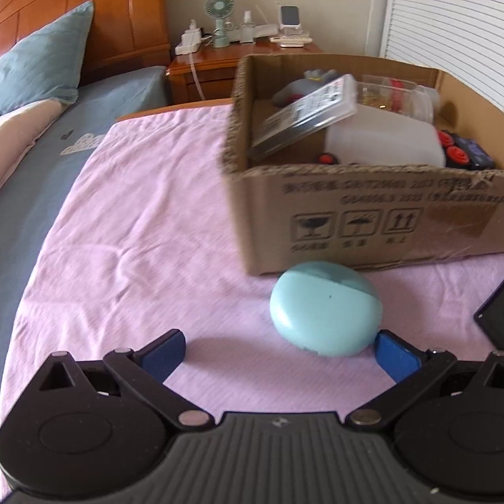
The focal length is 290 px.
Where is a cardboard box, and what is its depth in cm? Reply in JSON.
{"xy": [295, 211], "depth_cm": 13.0}
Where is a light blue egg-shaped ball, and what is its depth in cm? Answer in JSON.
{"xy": [325, 308], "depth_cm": 13.6}
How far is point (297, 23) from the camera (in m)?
0.71
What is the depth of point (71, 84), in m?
0.56
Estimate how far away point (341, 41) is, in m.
0.95
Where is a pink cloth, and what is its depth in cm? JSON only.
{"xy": [138, 257], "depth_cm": 18.4}
